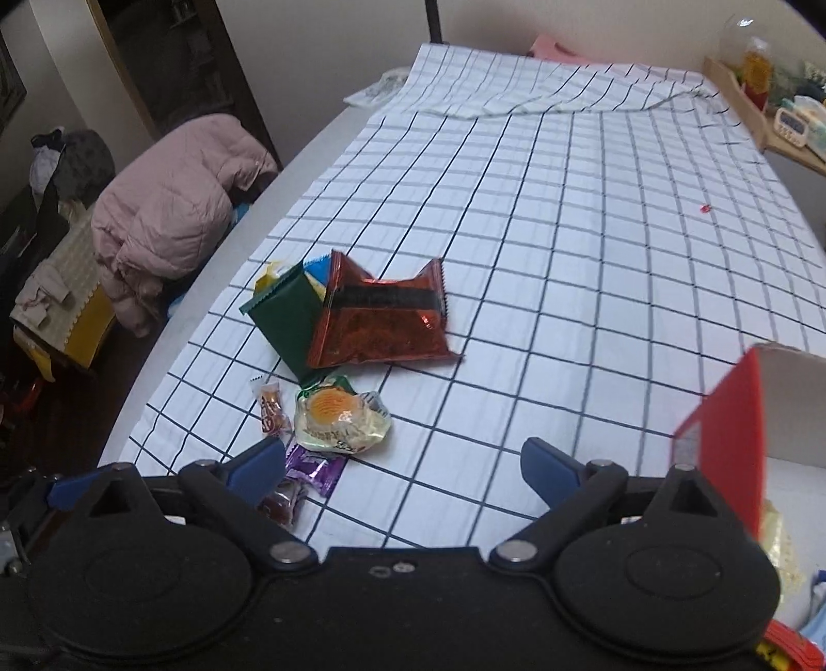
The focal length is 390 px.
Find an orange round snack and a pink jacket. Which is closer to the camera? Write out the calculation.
Orange round snack: at (325, 406), depth ~ 24.3 cm
Pink jacket: at (164, 213), depth ~ 73.7 cm
Depths: 24.3 < 73.7
Closer: orange round snack
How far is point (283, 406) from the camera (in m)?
0.287
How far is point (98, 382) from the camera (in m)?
1.284
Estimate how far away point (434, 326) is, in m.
0.266
